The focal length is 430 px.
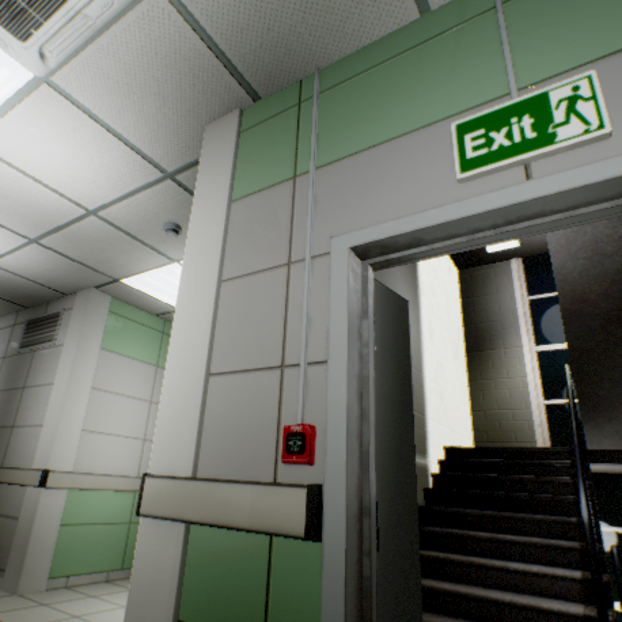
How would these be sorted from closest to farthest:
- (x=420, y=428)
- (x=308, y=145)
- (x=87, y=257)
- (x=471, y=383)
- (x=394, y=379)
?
(x=394, y=379)
(x=308, y=145)
(x=87, y=257)
(x=420, y=428)
(x=471, y=383)

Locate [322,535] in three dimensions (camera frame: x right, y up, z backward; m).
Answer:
(0.04, -0.77, -1.48)

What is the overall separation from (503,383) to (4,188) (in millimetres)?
7131

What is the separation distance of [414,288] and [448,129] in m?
3.92

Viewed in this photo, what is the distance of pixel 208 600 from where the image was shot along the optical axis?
1639 millimetres

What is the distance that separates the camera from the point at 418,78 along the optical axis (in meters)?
2.04

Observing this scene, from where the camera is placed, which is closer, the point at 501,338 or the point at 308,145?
the point at 308,145

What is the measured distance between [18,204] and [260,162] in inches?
102

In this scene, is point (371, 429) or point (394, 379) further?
point (394, 379)

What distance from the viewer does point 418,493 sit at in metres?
4.56

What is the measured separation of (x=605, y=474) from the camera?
6.35 meters

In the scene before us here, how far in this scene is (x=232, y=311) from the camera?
6.97 feet

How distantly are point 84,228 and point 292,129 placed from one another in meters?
2.61

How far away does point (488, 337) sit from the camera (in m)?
7.62

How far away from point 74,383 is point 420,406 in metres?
4.00

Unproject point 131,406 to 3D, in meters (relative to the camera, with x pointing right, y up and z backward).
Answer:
(-2.34, -1.24, -5.46)

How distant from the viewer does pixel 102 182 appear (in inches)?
132

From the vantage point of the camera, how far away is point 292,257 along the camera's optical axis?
2.05 metres

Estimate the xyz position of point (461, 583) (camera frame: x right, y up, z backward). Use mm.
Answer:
(1161, -2128, -3450)

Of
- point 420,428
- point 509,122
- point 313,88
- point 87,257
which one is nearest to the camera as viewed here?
point 509,122

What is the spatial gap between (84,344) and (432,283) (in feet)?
15.7

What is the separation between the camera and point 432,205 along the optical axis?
1.76m

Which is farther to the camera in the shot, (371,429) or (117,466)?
(117,466)
